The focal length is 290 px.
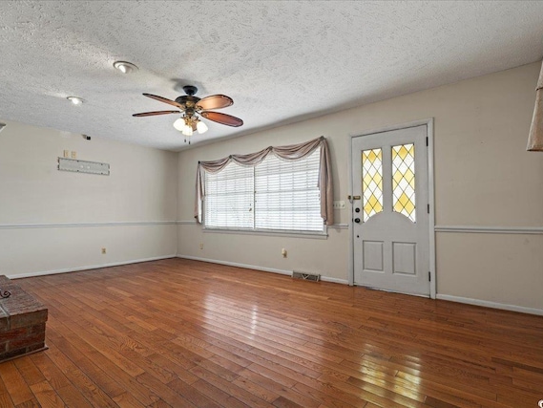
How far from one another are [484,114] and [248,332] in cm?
344

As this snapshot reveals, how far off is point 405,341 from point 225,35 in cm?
299

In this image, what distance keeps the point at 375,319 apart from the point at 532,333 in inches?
49.8

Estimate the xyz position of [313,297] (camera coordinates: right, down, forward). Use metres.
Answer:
(0.52, 1.17, 3.62)

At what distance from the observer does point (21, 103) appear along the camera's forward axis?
3.91m

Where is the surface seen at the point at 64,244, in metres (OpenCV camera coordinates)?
(-3.78, 0.73, 5.21)

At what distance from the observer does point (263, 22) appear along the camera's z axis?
2.35 m

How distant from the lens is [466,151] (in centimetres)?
340

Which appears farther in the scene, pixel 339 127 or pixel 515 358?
pixel 339 127

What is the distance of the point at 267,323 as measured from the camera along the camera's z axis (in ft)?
9.14

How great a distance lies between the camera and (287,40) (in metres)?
2.60

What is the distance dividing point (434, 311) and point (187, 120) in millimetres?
3470

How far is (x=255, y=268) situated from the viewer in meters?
5.40

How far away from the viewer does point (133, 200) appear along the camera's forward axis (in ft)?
20.5

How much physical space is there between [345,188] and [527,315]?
242cm

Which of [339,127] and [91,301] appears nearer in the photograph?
[91,301]

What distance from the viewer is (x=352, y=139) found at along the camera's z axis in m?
4.27

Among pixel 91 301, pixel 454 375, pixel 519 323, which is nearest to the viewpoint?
pixel 454 375

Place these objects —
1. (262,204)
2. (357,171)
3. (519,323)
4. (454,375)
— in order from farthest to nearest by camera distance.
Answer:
(262,204), (357,171), (519,323), (454,375)

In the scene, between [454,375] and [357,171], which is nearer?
[454,375]

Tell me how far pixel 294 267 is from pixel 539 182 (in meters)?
3.25

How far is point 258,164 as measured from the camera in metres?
5.48

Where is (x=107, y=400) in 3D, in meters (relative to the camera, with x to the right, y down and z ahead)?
(-0.94, 1.12, 1.63)
